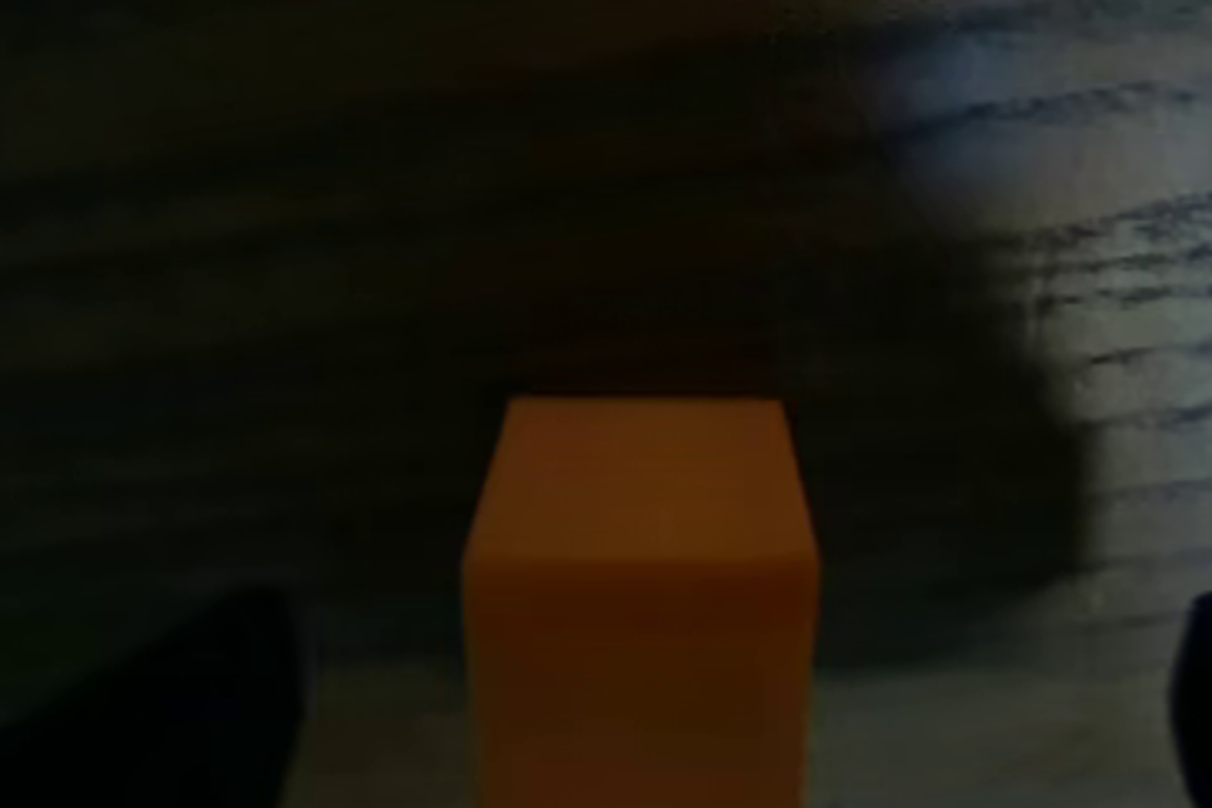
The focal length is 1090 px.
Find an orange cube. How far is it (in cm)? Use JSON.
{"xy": [646, 552], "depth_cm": 7.6}
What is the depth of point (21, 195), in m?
0.092
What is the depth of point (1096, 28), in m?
0.093
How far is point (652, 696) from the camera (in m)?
0.078
